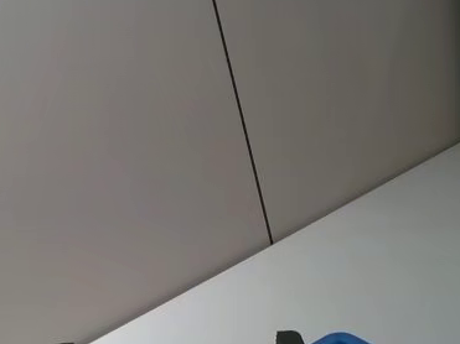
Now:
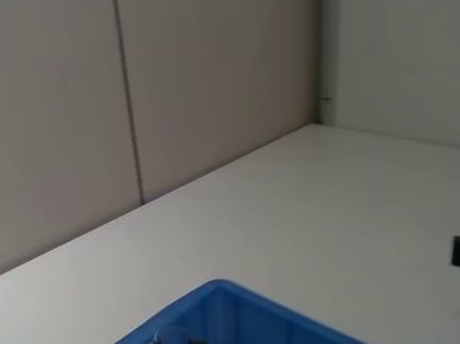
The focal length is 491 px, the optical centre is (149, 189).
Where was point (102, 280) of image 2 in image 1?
[227, 326]
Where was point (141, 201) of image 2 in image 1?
[270, 240]
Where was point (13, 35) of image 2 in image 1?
[126, 94]
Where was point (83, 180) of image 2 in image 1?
[206, 223]
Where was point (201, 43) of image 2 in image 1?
[321, 71]
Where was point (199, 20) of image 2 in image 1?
[316, 48]
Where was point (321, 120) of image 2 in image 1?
out of view
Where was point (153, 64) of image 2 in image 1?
[270, 101]
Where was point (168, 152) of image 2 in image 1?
[295, 187]
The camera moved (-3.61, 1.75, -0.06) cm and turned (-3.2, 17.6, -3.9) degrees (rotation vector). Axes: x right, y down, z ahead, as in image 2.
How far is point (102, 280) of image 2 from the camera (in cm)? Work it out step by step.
In image 1: (227, 326)
Lens distortion: small
Corrected for the turn = (227, 326) rotated by (3.2, -17.6, 3.9) degrees = (67, 297)
Shift in x = 67 - 102 = -35 px
Pixels from centre = 67 - 149 = -82 px
Depth = (focal length × move right - pixels from centre × move ahead) / shift = (491 × (-3.61) - (-82) × (-0.06)) / (-35) = (-1772.51 - 4.92) / (-35) = -1777.43 / (-35) = 50.8 cm
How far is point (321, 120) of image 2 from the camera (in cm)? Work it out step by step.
In image 1: out of view, so can't triangulate
Estimated depth ≈ 89.6 cm
